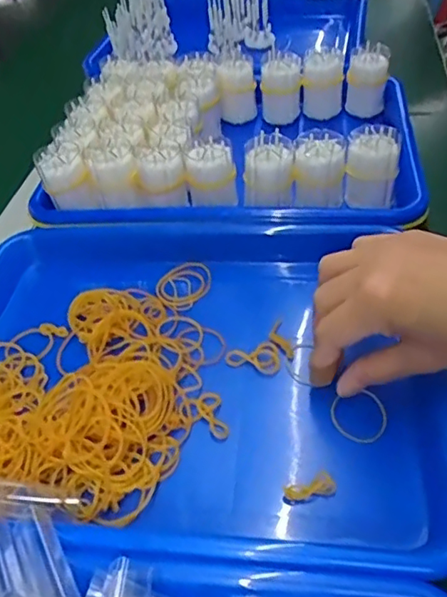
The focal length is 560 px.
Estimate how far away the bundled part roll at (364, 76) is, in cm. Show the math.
Endpoints: (368, 41), (361, 119)
Actual size ≈ 8.0 cm
Size in pixels = √((368 - 361)² + (119 - 41)²) = 78 px
Distance = focal length · actual size / size in pixels = 560 · 8.0 / 78 = 57.4 cm
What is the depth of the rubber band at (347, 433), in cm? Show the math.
Endpoints: (330, 416), (387, 416)
Actual size ≈ 3.4 cm
Size in pixels = 387 - 330 = 57 px
Distance = focal length · actual size / size in pixels = 560 · 3.4 / 57 = 33.4 cm
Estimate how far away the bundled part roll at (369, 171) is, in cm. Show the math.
Endpoints: (375, 124), (369, 208)
Actual size ≈ 6.8 cm
Size in pixels = √((375 - 369)² + (208 - 124)²) = 84 px
Distance = focal length · actual size / size in pixels = 560 · 6.8 / 84 = 45.3 cm
